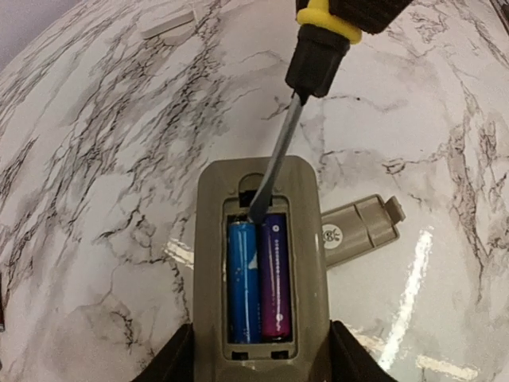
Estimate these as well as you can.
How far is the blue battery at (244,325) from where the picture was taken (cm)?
Roughly 8.0 cm from the viewpoint.
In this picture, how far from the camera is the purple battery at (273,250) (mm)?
Its depth is about 88 mm.
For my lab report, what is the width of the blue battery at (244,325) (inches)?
The blue battery at (244,325): about 0.4 in.
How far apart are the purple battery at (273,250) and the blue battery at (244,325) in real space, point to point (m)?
0.027 m or so.
